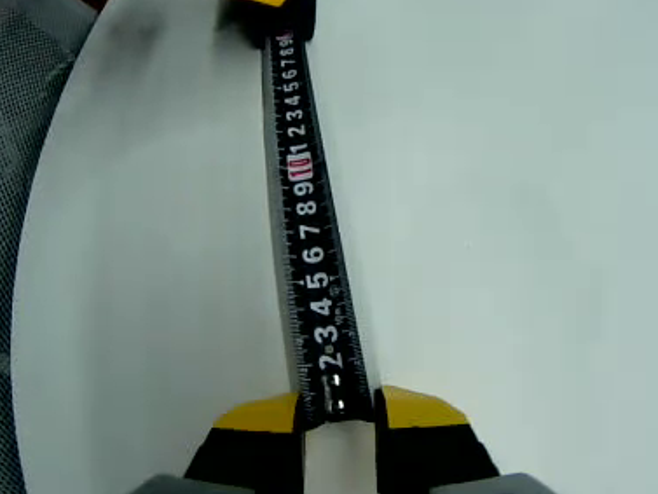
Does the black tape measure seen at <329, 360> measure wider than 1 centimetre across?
yep

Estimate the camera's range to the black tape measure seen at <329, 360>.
about 120 millimetres

